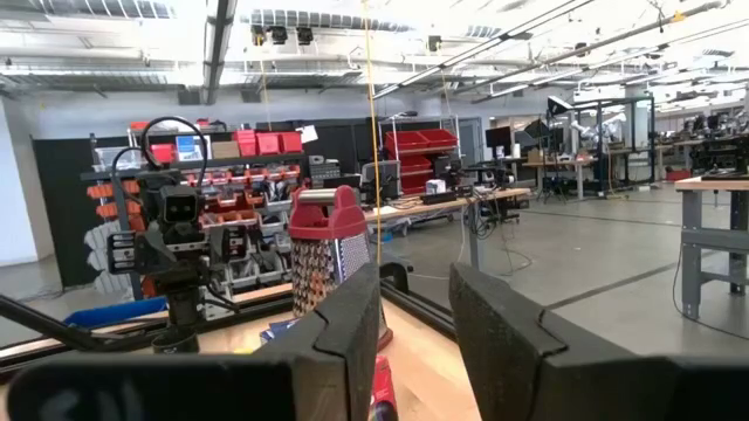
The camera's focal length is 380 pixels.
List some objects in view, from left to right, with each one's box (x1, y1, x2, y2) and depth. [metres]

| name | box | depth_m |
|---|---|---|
| wooden workbench | [0, 284, 480, 421] | 0.467 |
| cardboard box | [212, 142, 240, 159] | 2.177 |
| red storage bin | [232, 130, 257, 157] | 2.224 |
| red storage bin | [256, 132, 280, 156] | 2.269 |
| red storage bin | [280, 131, 303, 153] | 2.329 |
| computer monitor | [362, 160, 401, 202] | 3.445 |
| wooden workbench | [365, 188, 530, 222] | 2.632 |
| red storage bin | [385, 131, 428, 157] | 4.866 |
| red storage bin | [400, 156, 432, 177] | 4.709 |
| red storage bin | [419, 129, 458, 147] | 5.004 |
| computer monitor | [486, 126, 513, 156] | 5.035 |
| wooden workbench | [523, 157, 598, 200] | 5.622 |
| wooden workbench | [675, 177, 749, 319] | 2.182 |

